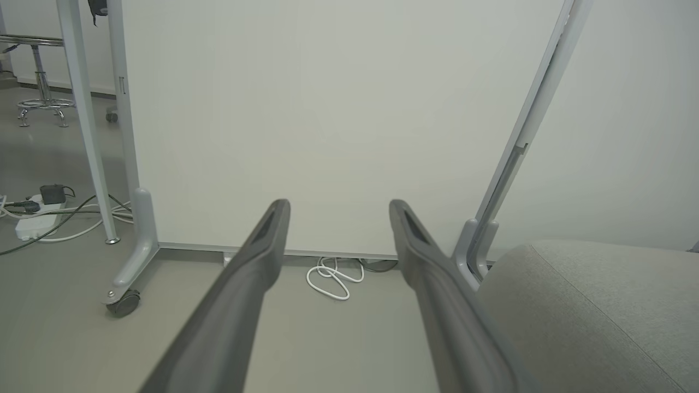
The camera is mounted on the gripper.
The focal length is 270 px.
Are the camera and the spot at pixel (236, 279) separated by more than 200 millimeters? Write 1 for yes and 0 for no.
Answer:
0
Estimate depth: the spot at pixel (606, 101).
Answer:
roughly 730 millimeters
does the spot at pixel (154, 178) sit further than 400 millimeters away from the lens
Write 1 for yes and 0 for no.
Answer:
1
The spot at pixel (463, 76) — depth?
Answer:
roughly 656 millimeters
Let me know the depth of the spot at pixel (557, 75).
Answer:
roughly 684 millimeters
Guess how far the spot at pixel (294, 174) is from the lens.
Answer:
roughly 712 millimeters
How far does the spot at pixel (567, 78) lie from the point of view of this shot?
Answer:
roughly 689 millimeters
